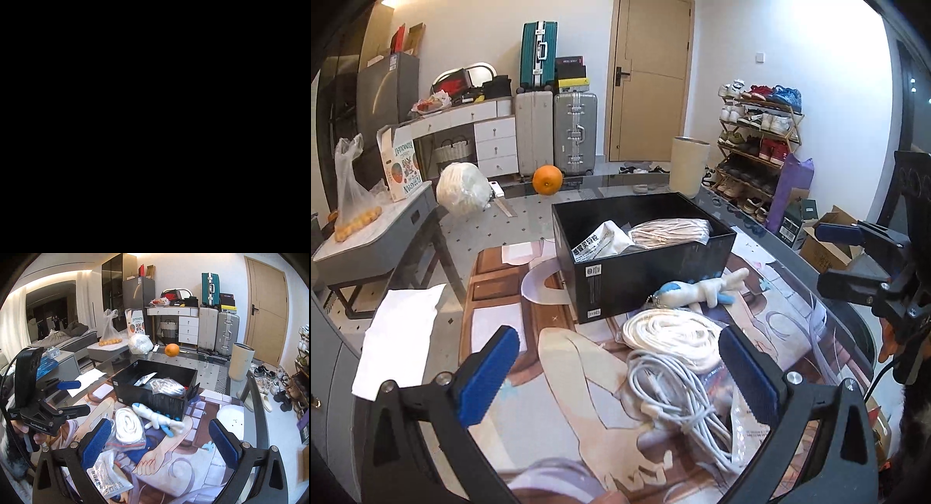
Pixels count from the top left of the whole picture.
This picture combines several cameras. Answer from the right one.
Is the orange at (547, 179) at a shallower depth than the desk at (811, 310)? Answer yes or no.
No
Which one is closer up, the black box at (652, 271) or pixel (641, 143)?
The black box at (652, 271), I think.
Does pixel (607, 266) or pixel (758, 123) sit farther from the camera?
Pixel (758, 123) is farther.
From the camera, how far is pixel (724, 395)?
Its depth is about 6 in.
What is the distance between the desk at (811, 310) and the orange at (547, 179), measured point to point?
About 20 in, straight-line.
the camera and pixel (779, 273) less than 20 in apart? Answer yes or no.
Yes
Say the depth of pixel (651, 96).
Around 82 in.
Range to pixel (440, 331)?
That's 7 in.
